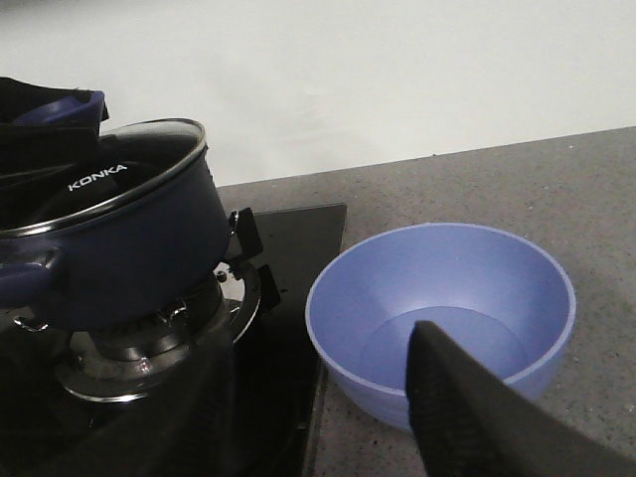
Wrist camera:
left or right: which way does the handle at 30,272 go to reach the light blue bowl at 495,292?
Options: left | right
right
Considering the location of the pot at 111,236, what displacement along the camera's left/right, up/down and forward/back would the handle at 30,272 need to reach it?
Options: right 1.3 in, up 0.8 in and forward 1.1 in | right 1.3 in, down 0.8 in and forward 1.1 in | left 1.3 in, down 0.8 in and forward 1.1 in | left 1.3 in, up 0.8 in and forward 1.1 in
right 1.3 in, up 0.8 in and forward 1.1 in
So if the arm pushes the gripper 18 in forward, do the fingertips end up past the light blue bowl at 495,292 or not?
Options: No | Yes
Yes
